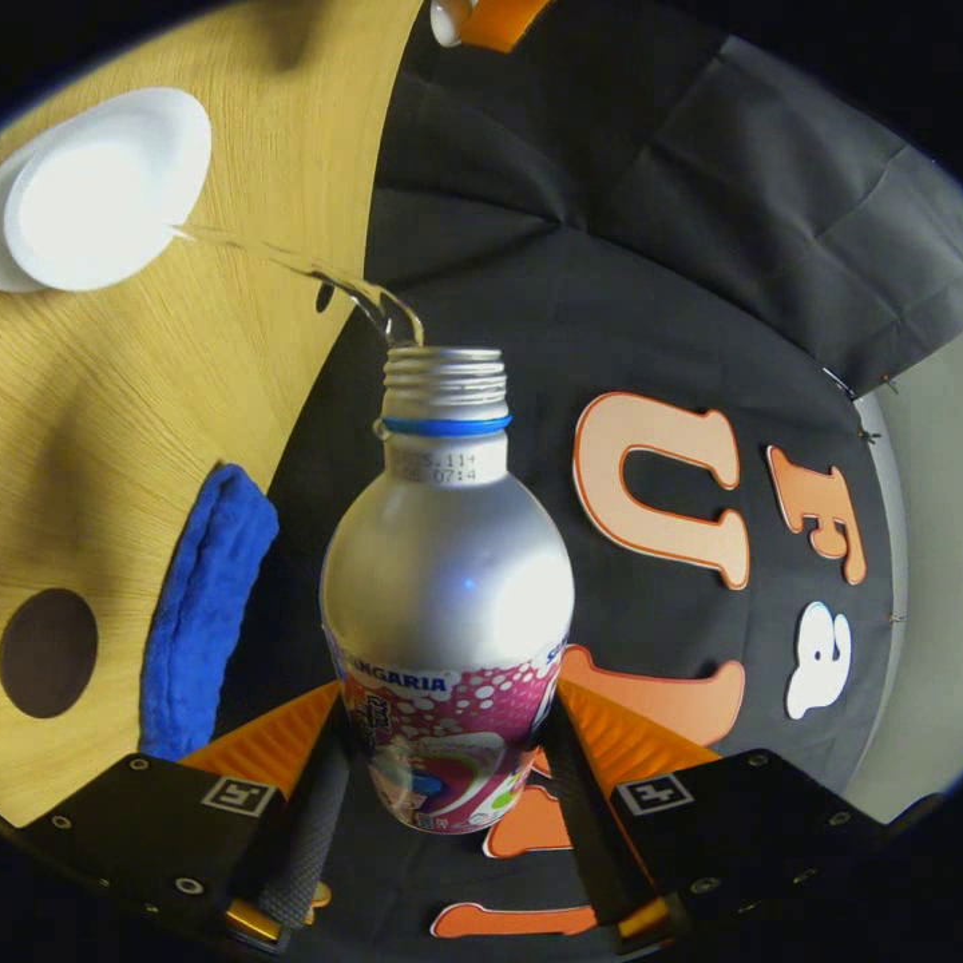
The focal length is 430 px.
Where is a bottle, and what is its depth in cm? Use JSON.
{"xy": [448, 593], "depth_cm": 8.0}
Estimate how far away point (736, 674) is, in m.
0.420
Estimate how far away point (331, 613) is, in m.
0.092
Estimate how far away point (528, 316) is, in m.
0.570
